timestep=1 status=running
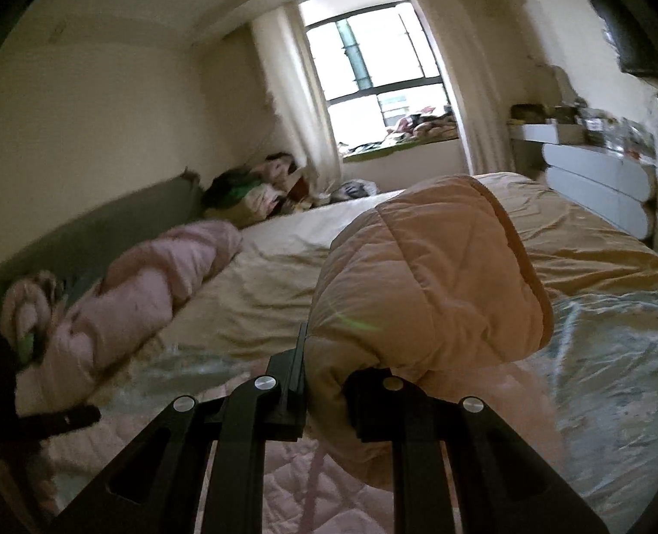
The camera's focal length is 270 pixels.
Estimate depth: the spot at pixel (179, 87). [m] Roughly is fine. 1.9 m
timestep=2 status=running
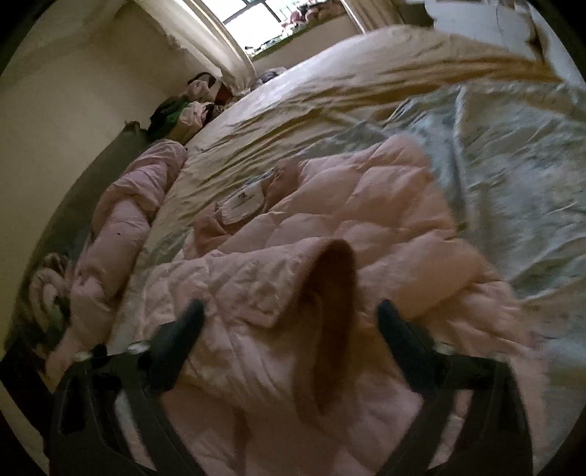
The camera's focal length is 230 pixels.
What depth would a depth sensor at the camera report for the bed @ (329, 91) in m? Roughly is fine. 0.5 m
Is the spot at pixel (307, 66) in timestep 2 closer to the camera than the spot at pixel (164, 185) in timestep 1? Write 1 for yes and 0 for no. 1
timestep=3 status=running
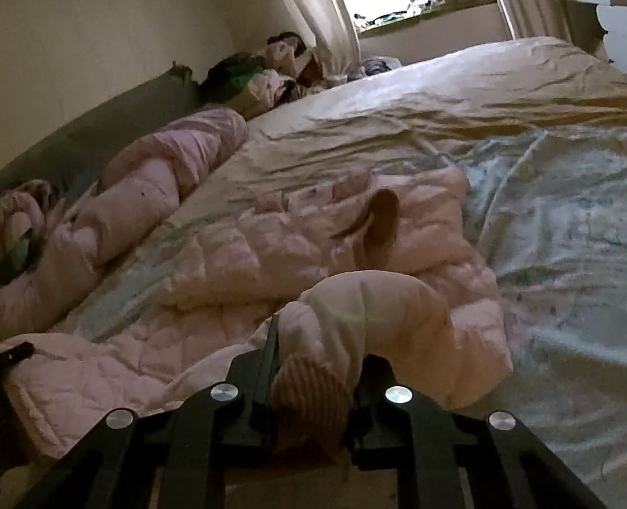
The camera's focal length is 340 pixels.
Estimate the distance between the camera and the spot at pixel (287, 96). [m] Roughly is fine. 2.1 m
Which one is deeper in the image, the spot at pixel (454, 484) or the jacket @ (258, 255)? the jacket @ (258, 255)
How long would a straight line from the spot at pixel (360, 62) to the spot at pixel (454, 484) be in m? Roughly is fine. 2.8 m
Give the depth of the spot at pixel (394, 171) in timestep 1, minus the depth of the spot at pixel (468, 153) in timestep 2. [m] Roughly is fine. 2.2 m
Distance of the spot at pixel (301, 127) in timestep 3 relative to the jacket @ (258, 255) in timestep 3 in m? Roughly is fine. 0.9 m
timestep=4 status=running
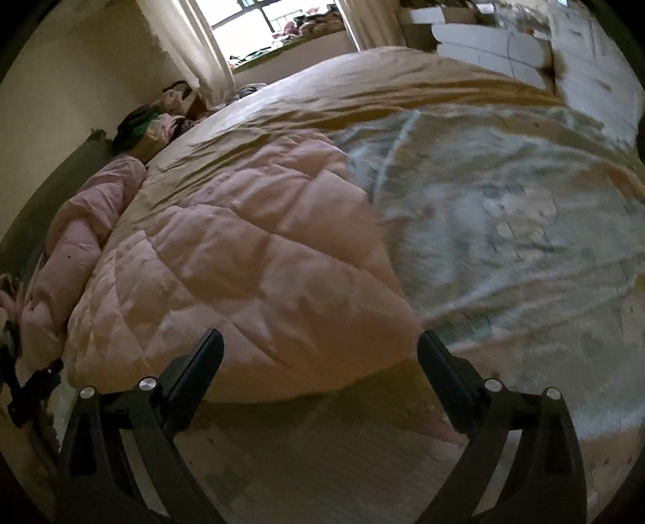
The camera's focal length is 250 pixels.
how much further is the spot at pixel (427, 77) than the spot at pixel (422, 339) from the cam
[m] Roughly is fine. 0.3 m
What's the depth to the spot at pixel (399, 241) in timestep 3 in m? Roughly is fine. 0.4 m
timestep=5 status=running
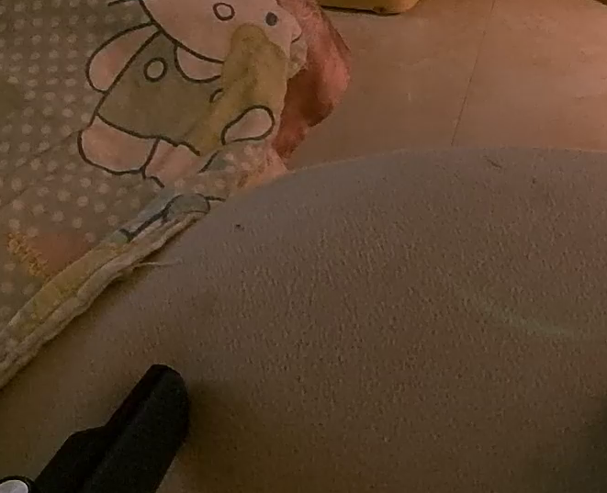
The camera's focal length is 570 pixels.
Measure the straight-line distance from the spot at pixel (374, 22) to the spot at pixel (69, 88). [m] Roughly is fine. 0.9 m
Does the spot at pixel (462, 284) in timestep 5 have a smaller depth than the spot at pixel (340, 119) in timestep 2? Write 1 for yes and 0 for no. 1
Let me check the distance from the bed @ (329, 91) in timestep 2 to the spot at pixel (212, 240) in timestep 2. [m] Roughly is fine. 0.5 m
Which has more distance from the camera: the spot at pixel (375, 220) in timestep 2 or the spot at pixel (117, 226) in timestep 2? the spot at pixel (117, 226) in timestep 2
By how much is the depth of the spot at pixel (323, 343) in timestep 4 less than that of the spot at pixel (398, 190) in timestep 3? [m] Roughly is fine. 0.3 m
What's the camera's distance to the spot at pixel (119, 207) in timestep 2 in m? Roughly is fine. 0.8 m
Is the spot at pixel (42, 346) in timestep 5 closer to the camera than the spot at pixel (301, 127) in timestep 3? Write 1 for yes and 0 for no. 1
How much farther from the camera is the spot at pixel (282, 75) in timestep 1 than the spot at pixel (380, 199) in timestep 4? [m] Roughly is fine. 1.8 m
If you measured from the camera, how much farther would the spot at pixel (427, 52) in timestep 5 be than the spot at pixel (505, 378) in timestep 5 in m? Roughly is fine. 0.8 m
